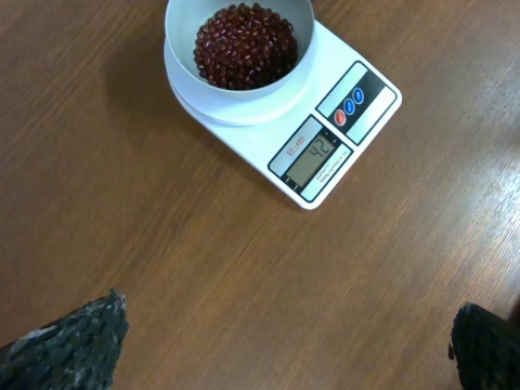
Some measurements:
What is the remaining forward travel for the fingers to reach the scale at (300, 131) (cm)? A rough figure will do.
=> 26
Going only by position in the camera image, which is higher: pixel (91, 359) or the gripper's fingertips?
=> the gripper's fingertips
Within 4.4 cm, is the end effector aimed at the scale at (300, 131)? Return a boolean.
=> true
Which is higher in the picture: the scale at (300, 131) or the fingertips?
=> the scale at (300, 131)
